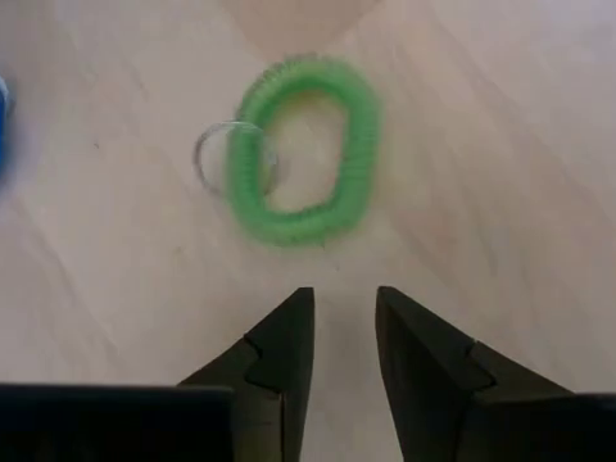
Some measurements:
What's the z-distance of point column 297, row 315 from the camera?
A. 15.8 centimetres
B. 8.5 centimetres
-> B
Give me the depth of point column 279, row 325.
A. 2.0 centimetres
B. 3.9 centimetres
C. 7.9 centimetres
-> C
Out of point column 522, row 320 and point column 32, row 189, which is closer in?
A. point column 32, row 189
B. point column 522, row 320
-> B
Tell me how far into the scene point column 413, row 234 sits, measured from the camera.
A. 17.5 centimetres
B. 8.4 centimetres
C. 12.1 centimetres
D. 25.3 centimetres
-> C
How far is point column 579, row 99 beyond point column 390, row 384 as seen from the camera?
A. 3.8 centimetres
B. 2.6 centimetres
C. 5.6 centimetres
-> B
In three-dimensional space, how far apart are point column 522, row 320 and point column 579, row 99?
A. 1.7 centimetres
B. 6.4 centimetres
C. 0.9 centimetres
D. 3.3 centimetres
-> B
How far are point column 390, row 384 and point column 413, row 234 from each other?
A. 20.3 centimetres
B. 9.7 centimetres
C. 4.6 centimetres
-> C
